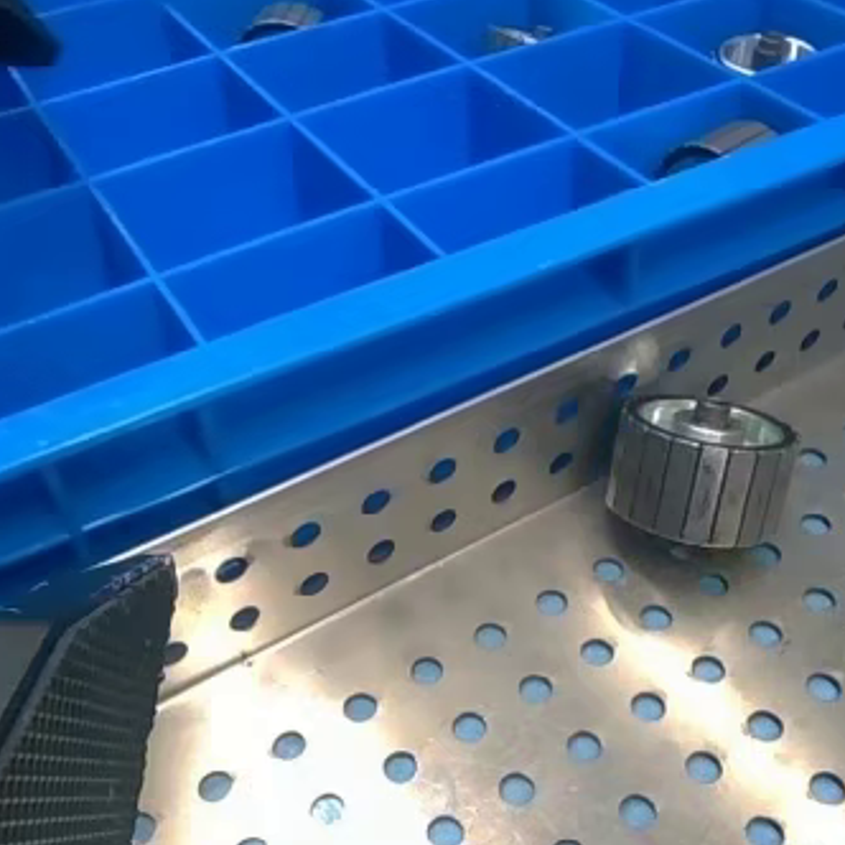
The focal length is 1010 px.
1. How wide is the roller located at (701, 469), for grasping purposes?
3.6 centimetres
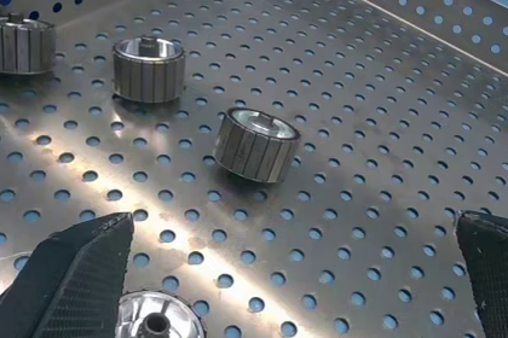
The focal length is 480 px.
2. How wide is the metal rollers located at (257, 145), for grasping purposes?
3.7 centimetres
